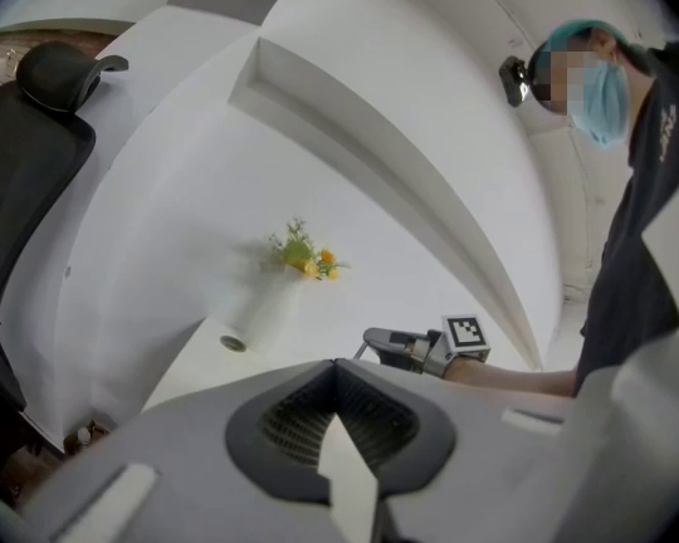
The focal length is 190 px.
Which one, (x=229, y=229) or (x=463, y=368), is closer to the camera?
(x=463, y=368)

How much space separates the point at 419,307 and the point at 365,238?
0.385m

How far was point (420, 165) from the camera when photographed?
55.6 centimetres

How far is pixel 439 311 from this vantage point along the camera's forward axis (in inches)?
32.52

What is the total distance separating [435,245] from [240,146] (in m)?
0.814

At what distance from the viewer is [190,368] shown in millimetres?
240

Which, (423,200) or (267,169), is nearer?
(267,169)

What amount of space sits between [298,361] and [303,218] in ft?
1.393

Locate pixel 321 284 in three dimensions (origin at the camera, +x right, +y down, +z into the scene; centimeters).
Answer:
(-5.6, 4.1, 58.1)

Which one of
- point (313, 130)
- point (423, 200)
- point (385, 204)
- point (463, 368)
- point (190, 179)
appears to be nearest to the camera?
point (463, 368)

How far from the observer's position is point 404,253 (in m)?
0.708

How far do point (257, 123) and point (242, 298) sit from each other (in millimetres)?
528

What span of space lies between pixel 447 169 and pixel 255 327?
75.5 centimetres

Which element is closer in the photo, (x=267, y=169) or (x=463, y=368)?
(x=463, y=368)

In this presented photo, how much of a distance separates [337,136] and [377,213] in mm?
300

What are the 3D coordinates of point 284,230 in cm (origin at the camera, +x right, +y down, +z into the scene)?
(-15.6, -11.8, 52.2)

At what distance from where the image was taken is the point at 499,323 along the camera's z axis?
116.8 centimetres

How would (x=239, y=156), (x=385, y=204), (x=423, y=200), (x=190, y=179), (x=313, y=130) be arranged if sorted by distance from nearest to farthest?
(x=190, y=179) < (x=239, y=156) < (x=313, y=130) < (x=385, y=204) < (x=423, y=200)

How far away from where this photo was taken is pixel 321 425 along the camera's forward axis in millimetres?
91

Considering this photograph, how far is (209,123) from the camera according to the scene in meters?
0.396

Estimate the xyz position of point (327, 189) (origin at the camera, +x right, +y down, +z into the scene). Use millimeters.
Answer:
(-35, -259, 565)

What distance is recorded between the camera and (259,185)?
0.482 metres

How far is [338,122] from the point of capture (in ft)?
1.762
